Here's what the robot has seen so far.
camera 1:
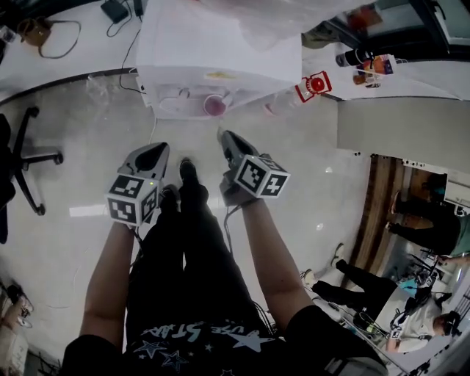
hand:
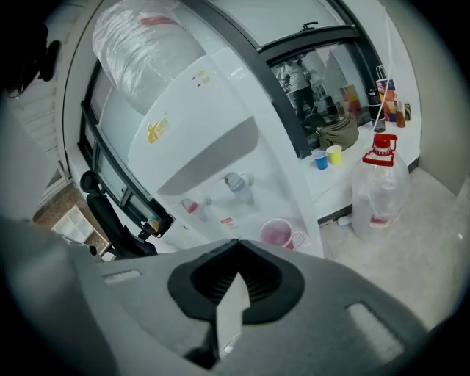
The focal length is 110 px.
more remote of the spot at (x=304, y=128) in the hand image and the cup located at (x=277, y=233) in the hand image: spot at (x=304, y=128) in the hand image
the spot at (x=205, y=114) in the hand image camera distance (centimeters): 12.5
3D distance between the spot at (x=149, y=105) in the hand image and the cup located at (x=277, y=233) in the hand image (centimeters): 42.6
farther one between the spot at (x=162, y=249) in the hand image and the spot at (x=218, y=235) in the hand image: spot at (x=162, y=249) in the hand image
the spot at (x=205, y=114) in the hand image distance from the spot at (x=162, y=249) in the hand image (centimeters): 177.0
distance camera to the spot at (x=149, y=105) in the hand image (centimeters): 18.3
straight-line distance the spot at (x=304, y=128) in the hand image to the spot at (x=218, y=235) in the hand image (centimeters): 98.9
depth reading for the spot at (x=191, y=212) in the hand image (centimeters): 20.4
